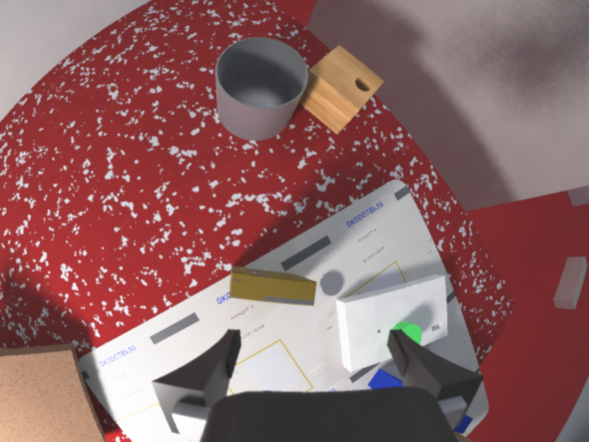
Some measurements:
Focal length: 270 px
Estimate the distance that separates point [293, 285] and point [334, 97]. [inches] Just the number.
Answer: 7.0
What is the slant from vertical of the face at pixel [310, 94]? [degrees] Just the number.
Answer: 0
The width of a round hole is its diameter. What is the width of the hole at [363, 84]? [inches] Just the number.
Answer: 0.7
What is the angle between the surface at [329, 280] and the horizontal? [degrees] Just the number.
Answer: 0
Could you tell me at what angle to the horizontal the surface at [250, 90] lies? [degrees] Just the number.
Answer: 0
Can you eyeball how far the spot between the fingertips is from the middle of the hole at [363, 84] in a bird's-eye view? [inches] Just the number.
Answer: 8.7
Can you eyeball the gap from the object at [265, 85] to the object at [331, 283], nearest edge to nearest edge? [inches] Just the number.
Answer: 5.9
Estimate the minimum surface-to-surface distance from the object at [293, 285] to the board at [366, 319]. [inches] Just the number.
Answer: 1.9
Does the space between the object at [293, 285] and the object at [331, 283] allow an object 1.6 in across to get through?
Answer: no
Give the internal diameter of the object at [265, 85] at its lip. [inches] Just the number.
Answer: 3.1
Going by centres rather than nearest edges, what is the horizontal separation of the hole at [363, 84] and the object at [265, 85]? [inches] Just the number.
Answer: 4.0
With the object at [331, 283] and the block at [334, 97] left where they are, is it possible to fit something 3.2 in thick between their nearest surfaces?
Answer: yes
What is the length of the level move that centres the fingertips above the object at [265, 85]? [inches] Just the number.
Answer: 7.8
